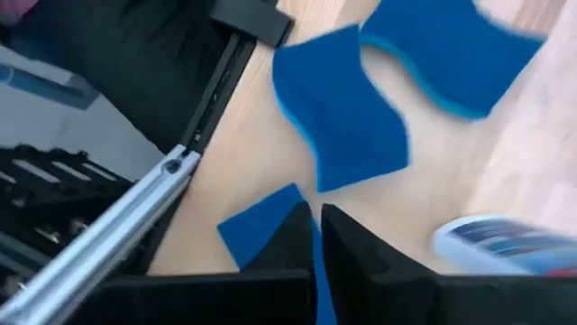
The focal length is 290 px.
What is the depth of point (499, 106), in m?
0.20
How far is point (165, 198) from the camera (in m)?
0.20
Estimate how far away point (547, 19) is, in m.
0.20
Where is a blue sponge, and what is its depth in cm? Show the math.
Position in the image: (347, 122)
Opposite edges: (308, 41), (369, 177)
Size in the image = sqrt((369 - 308)^2 + (177 - 41)^2) = 149 px
True size: about 10.7 cm
Depth = focal length * true size / size in the image = 290 * 10.7 / 149 = 20.8 cm
